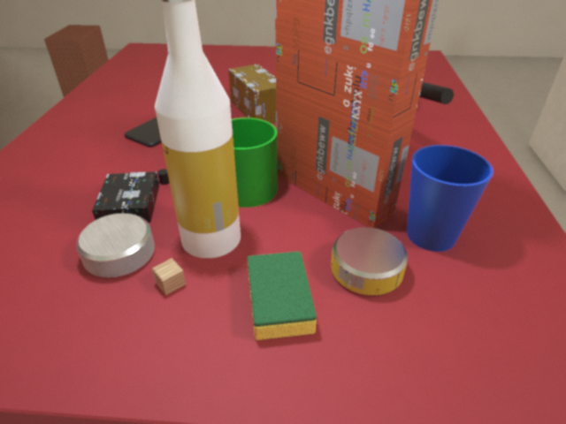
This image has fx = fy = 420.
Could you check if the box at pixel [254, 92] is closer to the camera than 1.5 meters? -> yes
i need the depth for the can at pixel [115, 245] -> 0.488 meters
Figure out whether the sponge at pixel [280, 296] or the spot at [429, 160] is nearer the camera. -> the sponge at pixel [280, 296]
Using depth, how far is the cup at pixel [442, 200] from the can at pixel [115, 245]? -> 0.376 meters
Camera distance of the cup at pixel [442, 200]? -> 0.472 meters
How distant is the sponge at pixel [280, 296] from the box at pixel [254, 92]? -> 0.444 meters
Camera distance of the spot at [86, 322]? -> 0.445 meters
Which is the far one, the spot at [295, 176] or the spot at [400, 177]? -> the spot at [295, 176]
